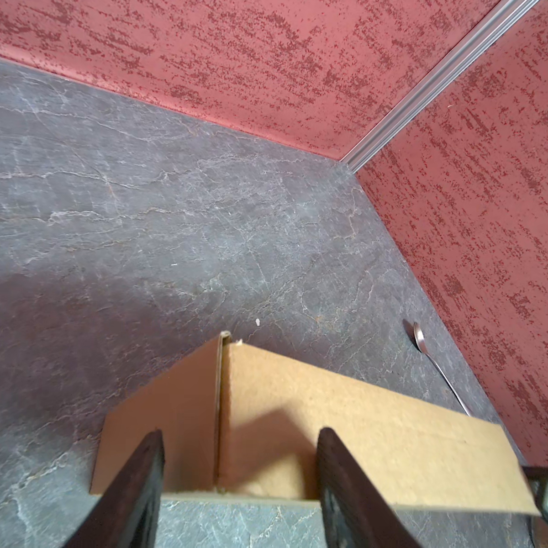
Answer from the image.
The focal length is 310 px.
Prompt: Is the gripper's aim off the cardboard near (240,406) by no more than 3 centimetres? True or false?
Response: true

